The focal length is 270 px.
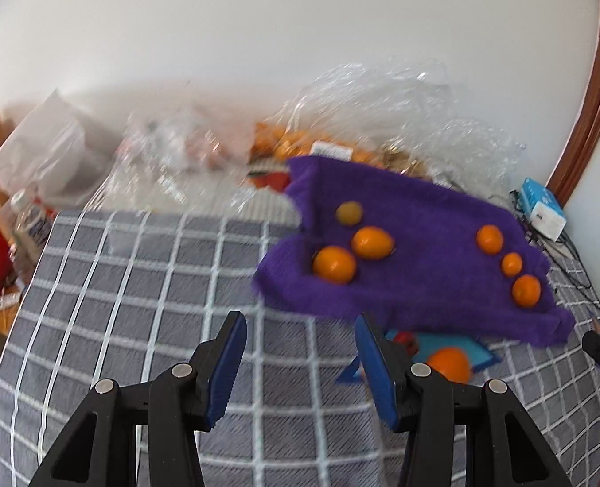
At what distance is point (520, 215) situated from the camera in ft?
1.34

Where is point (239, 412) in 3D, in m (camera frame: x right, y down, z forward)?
(-0.040, 0.112, 0.153)

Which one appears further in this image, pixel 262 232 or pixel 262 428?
pixel 262 232

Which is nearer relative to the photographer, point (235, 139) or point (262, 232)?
point (262, 232)

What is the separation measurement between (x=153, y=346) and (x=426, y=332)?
226mm

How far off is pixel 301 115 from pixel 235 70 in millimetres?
142

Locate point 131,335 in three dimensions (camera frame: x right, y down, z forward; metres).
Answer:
(-0.133, 0.072, 0.177)

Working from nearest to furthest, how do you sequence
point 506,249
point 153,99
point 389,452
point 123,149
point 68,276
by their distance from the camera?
point 389,452
point 68,276
point 123,149
point 506,249
point 153,99

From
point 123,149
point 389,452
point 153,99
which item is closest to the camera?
point 389,452

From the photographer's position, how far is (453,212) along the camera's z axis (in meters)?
0.35

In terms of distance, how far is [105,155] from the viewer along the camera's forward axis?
42.3 cm

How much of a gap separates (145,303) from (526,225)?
0.59m

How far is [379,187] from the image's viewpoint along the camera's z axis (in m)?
0.34

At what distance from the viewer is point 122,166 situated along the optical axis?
24.9 cm

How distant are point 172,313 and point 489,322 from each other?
28.0 cm

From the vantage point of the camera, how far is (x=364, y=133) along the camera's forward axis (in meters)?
0.39

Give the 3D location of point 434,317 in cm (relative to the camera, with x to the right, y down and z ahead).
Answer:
(11.2, 6.1, 20.2)

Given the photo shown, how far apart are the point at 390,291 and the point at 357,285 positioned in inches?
1.29

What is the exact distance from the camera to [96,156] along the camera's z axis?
15.04 inches

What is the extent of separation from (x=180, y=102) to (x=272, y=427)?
480 mm

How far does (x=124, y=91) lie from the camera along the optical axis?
0.37 meters

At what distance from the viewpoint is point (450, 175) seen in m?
0.36
